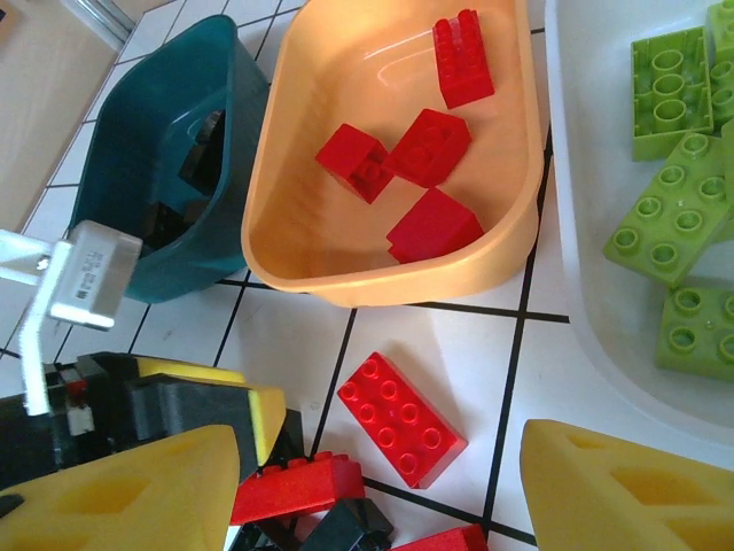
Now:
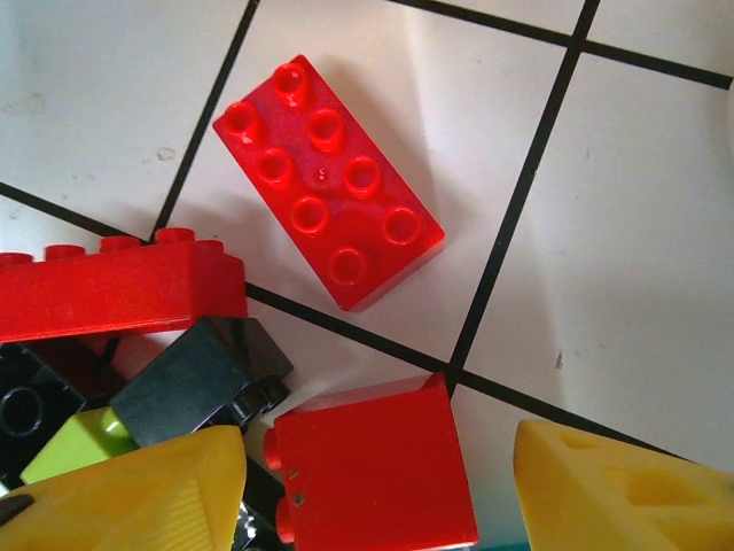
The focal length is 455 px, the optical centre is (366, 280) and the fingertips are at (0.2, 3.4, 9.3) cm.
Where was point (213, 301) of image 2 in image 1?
[345, 489]
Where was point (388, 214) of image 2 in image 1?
[423, 432]
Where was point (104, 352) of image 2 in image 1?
[290, 527]
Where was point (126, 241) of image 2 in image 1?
[300, 461]
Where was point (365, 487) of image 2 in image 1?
out of view
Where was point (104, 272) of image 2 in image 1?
[291, 479]
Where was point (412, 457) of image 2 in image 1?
out of view
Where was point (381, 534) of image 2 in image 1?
out of view
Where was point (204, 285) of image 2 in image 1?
[339, 481]
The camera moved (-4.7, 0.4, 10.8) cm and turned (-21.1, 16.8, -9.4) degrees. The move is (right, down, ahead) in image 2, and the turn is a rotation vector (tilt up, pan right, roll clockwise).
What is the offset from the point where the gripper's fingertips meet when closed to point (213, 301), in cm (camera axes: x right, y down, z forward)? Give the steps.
In image 1: (345, 489)
Lens distortion: small, but the shift is too small to rely on once the turn is undone
Depth: about 11.4 cm
Right of the camera = (x - centre x) * depth / focal length = (213 - 366) * 11.4 / 455 = -3.8 cm
Down from the camera = (y - centre y) * depth / focal length = (301 - 280) * 11.4 / 455 = 0.5 cm
Offset = (right, down, depth) - fingertips = (-3.8, 0.5, 11.4) - (0.2, 3.4, 9.3) = (-4.0, -2.9, 2.1) cm
Between the fingers? no
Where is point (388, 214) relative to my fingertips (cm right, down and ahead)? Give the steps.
In image 1: (423, 432)
Lens distortion: small
Corrected for the turn = (423, 432) rotated by (21.1, -16.8, 9.4) degrees = (277, 255)
Shift in x = 277 - 388 = -111 px
Pixels from centre = 277 - 366 = -89 px
Depth = (focal length * move right - pixels from centre * move ahead) / shift = (455 * (-4.7) - (-89) * 10.8) / (-111) = (-2138.5 - (-961.2)) / (-111) = -1177.3 / (-111) = 10.6 cm
Right of the camera = (x - centre x) * depth / focal length = (388 - 366) * 10.6 / 455 = 0.5 cm
Down from the camera = (y - centre y) * depth / focal length = (214 - 280) * 10.6 / 455 = -1.5 cm
Offset = (right, down, depth) - fingertips = (0.5, -1.5, 10.6) - (0.2, 3.4, 9.3) = (0.3, -4.9, 1.3) cm
Between the fingers? no
